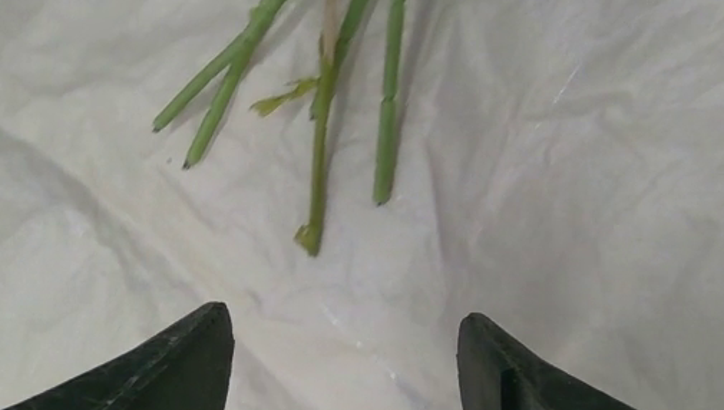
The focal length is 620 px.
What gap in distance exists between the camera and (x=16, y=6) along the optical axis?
0.860ft

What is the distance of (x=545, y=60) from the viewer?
20.3 centimetres

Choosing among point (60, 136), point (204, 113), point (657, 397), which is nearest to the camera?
point (657, 397)

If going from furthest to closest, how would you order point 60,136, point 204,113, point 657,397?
point 60,136
point 204,113
point 657,397

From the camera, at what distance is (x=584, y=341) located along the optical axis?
8.25 inches

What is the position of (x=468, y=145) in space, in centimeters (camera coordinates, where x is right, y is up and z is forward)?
(3.7, 2.0, 21.5)

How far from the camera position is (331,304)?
23.7 centimetres

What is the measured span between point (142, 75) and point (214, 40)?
0.114ft

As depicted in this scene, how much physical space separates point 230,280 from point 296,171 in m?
0.05

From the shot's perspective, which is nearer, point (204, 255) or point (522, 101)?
point (522, 101)

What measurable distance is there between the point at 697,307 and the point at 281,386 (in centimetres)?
15.6

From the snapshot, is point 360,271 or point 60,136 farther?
point 60,136

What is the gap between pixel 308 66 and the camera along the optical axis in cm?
22.7

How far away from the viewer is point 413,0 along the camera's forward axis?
21.5 centimetres

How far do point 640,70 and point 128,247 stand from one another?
0.21 meters

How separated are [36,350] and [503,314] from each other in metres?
0.21

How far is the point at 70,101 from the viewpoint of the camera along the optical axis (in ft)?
0.85

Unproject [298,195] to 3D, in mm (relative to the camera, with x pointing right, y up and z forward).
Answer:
(-24, 3, 236)

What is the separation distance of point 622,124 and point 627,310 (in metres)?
0.06

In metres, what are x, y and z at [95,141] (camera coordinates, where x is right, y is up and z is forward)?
(-0.112, 0.026, 0.260)

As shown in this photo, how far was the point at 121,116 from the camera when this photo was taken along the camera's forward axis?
0.834ft

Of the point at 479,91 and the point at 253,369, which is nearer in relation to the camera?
the point at 479,91

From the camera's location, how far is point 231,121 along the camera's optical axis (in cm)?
23.9
